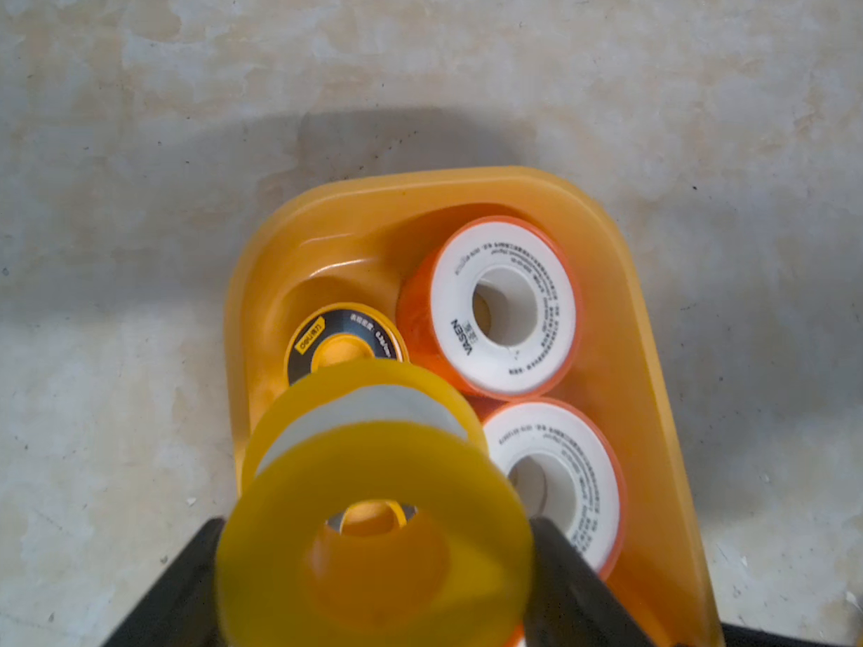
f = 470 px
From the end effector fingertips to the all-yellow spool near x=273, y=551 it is 2.9 centimeters.
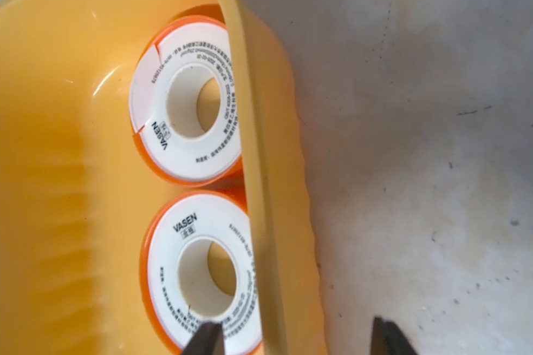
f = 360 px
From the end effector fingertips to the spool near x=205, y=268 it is 8.7 centimeters.
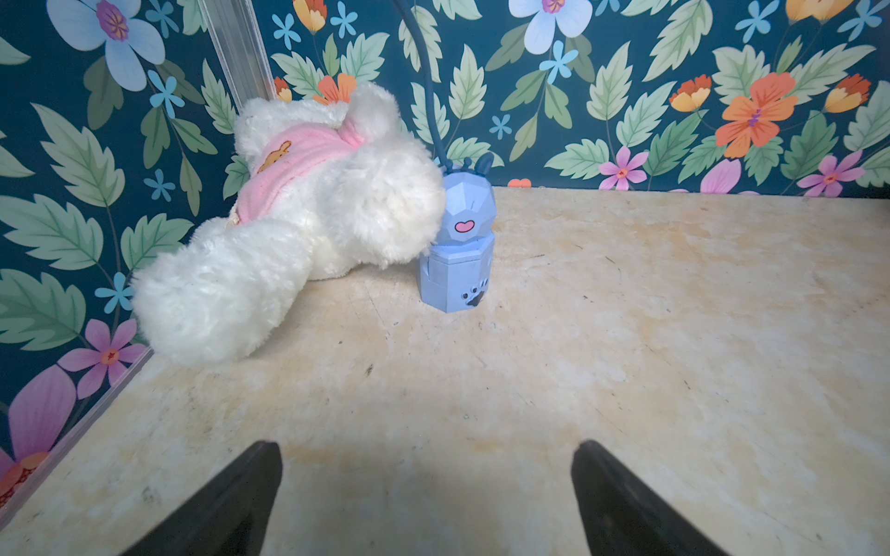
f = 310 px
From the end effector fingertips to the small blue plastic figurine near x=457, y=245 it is 14.5 centimeters.
